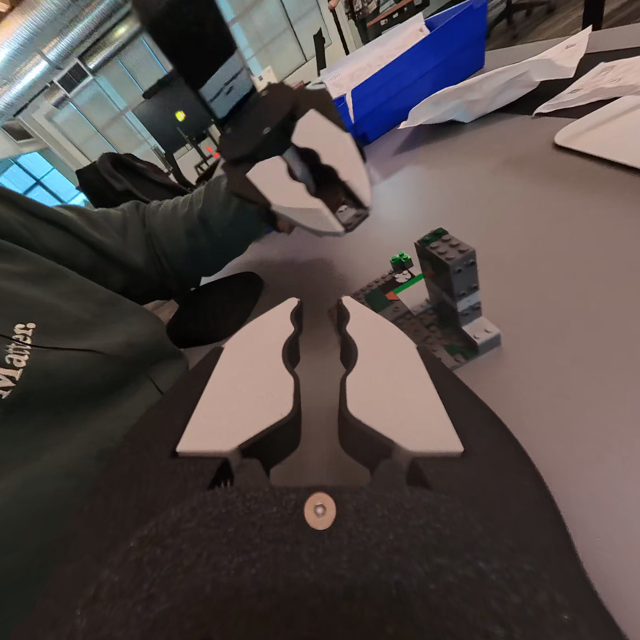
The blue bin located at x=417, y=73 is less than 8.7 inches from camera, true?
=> no
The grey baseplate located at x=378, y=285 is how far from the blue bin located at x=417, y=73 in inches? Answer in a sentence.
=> The grey baseplate located at x=378, y=285 lies at a distance from the blue bin located at x=417, y=73 of about 20.2 inches.
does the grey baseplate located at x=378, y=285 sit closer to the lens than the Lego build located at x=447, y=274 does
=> no
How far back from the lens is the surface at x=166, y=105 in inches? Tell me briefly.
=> The depth at the surface at x=166, y=105 is 171.1 inches.
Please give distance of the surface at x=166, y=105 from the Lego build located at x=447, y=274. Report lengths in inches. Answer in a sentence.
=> The real-world distance between the surface at x=166, y=105 and the Lego build located at x=447, y=274 is approximately 234.3 inches.
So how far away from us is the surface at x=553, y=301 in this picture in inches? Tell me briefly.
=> The surface at x=553, y=301 is at a depth of 7.3 inches.
